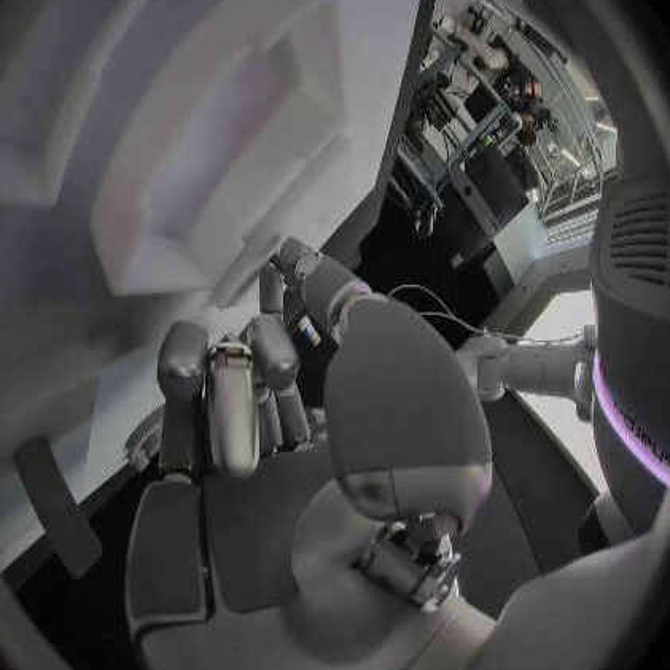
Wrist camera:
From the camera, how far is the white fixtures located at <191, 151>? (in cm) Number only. 3.9
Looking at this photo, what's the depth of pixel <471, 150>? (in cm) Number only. 86.9
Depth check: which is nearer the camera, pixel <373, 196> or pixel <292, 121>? pixel <292, 121>
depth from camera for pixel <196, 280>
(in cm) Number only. 8.4
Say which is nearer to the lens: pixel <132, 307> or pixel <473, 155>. pixel <132, 307>
